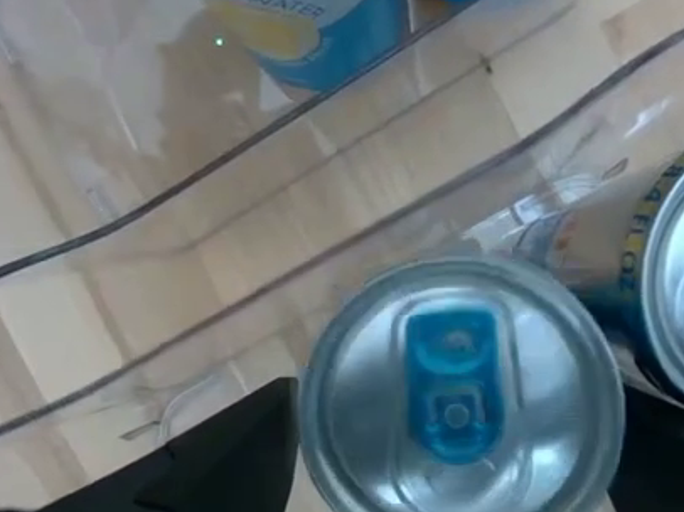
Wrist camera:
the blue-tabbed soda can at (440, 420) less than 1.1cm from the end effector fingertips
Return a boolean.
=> False
